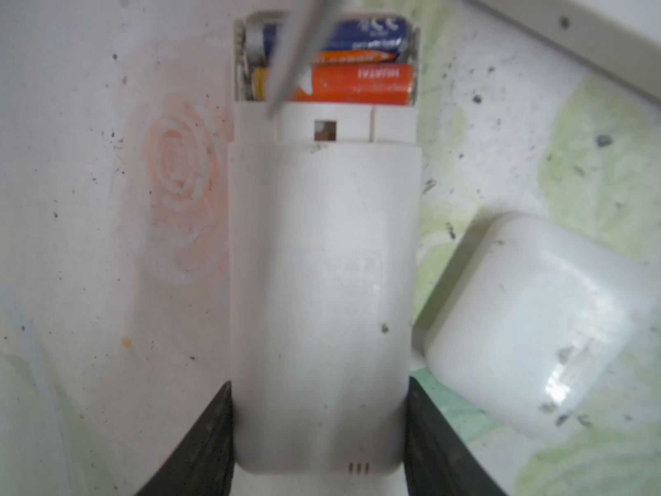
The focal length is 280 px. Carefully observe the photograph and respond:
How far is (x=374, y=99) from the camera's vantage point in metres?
0.070

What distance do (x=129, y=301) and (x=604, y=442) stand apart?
0.184 metres

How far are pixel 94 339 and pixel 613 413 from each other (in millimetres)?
210

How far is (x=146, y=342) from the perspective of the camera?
0.130 metres

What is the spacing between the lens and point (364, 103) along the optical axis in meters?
0.070

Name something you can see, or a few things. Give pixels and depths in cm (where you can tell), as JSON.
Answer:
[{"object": "dark blue battery", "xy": [367, 34], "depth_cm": 7.0}, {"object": "white plastic remote control", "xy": [321, 279]}, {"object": "orange-red battery", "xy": [354, 84], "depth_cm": 6.9}]

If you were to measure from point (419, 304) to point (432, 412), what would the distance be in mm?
29

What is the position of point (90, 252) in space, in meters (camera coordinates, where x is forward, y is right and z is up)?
(0.131, -0.117, -0.002)

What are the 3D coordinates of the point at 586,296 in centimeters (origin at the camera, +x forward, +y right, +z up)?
(7.6, 6.7, -1.2)

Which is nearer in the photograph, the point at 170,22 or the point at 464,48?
the point at 464,48

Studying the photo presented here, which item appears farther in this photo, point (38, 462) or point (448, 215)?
point (38, 462)

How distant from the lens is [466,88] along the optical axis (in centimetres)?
8.2

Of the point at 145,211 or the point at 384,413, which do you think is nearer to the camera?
the point at 384,413

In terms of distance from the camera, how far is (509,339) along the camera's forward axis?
79 millimetres

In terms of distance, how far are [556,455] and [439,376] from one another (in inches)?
1.75

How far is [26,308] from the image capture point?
0.151 m

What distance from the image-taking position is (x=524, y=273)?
0.251 feet

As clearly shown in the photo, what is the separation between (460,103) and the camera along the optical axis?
0.271 ft
